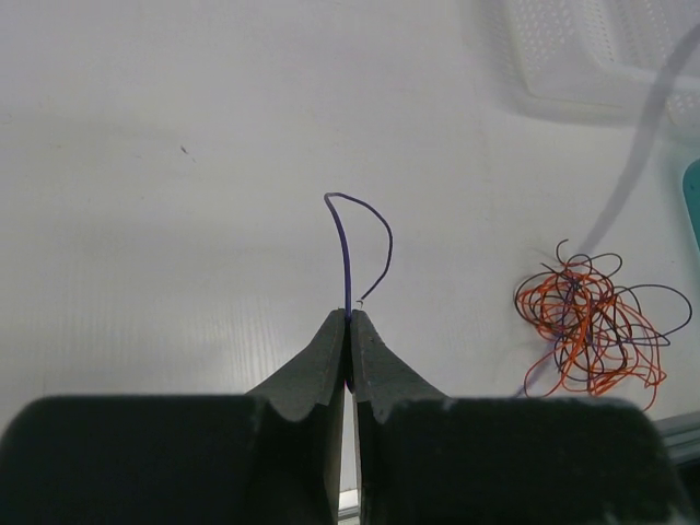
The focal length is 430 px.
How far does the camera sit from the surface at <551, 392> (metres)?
Approx. 0.424 metres.
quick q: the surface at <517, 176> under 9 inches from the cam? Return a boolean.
False
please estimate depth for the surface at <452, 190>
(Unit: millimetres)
Approx. 430 millimetres.
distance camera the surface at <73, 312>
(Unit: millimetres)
Approx. 295 millimetres.
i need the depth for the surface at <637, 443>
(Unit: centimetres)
Approx. 3.1 centimetres.
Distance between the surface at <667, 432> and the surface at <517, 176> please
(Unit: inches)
Approx. 13.1 inches.
